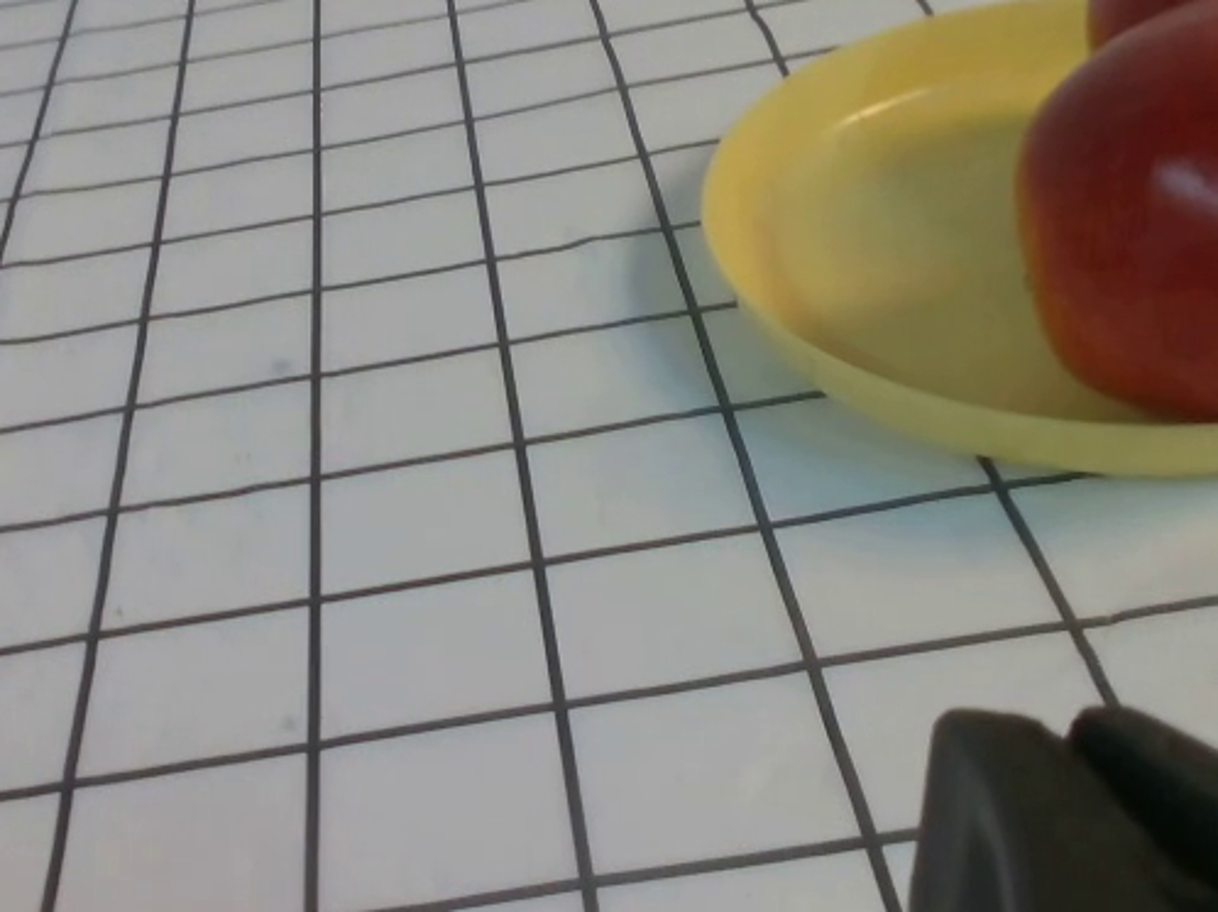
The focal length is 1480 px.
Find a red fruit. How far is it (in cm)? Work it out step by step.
Pixel: (1145, 157)
Edges: (1142, 28), (1142, 404)
Size in the image = 404 − 28 = 376 px
Real size ≈ 7.1 cm
Distance from the camera = focal length × real size / size in the image = 1480 × 7.1 / 376 = 27.9 cm
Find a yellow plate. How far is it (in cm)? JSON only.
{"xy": [857, 201], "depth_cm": 39.0}
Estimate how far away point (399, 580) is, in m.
0.318
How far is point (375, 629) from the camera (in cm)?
30.9
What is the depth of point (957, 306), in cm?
35.1
